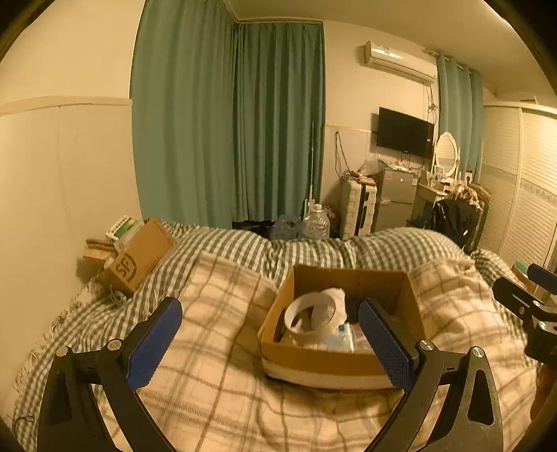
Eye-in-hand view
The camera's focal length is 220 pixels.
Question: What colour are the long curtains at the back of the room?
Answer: Muted green

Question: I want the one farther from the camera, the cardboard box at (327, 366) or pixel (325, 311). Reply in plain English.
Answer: That would be pixel (325, 311).

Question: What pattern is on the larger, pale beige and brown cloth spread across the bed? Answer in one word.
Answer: Plaid

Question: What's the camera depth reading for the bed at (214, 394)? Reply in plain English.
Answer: 0.188 meters.

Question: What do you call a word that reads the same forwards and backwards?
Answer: A palindrome

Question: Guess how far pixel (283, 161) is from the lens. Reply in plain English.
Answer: About 2.248 meters from the camera.

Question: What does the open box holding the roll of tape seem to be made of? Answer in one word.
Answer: Cardboard

